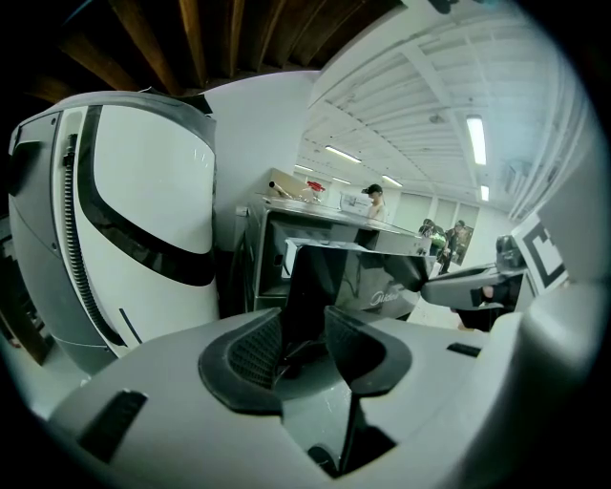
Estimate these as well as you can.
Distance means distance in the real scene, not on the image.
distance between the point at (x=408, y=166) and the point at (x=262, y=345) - 499 cm
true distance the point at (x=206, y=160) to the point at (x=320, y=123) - 331 cm
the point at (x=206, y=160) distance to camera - 29 cm
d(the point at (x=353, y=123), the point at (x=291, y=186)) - 225 cm
